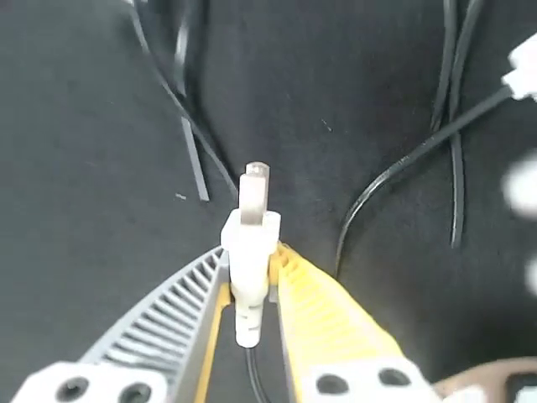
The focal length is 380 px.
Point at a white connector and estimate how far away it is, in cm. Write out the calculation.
Position in the image: (521, 79)
Edge pixels: (519, 45), (519, 99)
Size in the image = 99 − 45 = 54 px
Physical size ≈ 2.4 cm
Distance from the camera = focal length × physical size / size in the image = 380 × 2.4 / 54 = 16.9 cm
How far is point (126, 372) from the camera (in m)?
0.073
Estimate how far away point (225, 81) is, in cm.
21.0
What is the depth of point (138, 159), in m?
0.231
